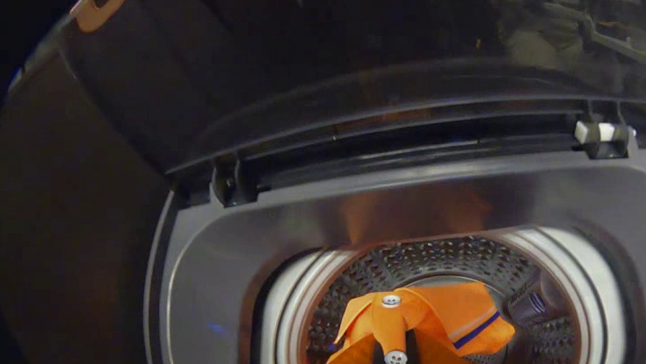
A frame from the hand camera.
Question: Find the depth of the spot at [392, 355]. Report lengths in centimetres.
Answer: 9.9 cm

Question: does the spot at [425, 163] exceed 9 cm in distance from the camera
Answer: yes

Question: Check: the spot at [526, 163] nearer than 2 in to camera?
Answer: no

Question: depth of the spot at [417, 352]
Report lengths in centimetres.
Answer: 9.8 cm

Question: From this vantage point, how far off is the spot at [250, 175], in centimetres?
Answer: 19.6 cm

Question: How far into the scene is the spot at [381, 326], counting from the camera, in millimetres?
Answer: 121 mm

